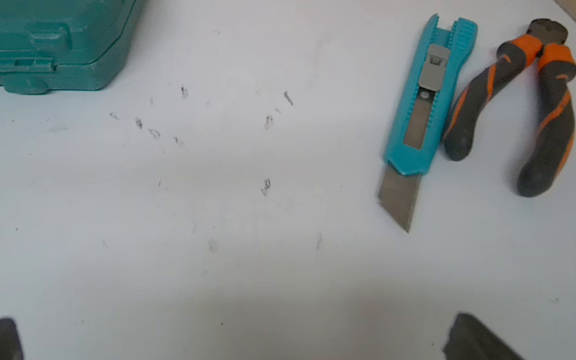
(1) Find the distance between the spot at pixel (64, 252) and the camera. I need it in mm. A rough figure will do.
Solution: About 208 millimeters from the camera.
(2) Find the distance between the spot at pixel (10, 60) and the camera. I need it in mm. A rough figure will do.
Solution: About 239 millimeters from the camera.
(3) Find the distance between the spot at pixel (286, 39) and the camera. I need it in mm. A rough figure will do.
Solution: About 324 millimeters from the camera.
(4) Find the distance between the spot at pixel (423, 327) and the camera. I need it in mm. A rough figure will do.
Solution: About 204 millimeters from the camera.
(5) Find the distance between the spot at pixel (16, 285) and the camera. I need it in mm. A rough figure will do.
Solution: About 196 millimeters from the camera.
